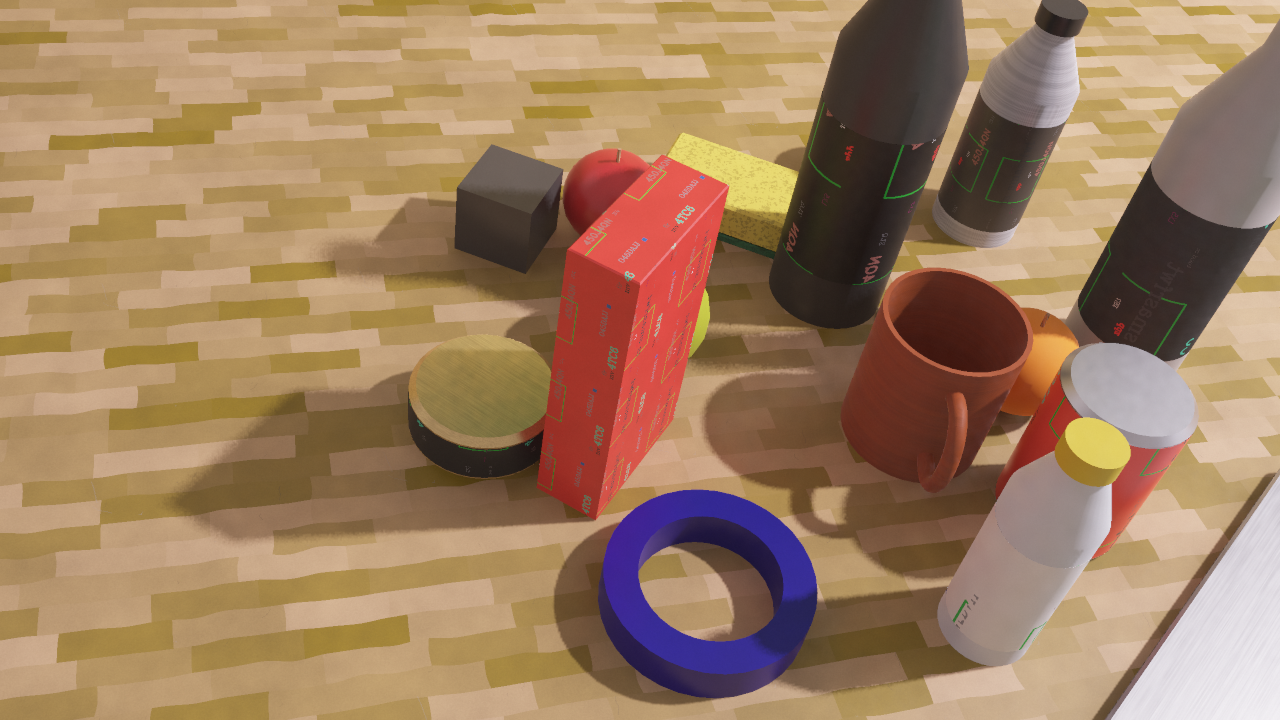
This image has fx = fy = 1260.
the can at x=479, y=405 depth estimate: 690 mm.
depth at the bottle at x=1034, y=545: 591 mm.
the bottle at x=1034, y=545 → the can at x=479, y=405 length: 298 mm.
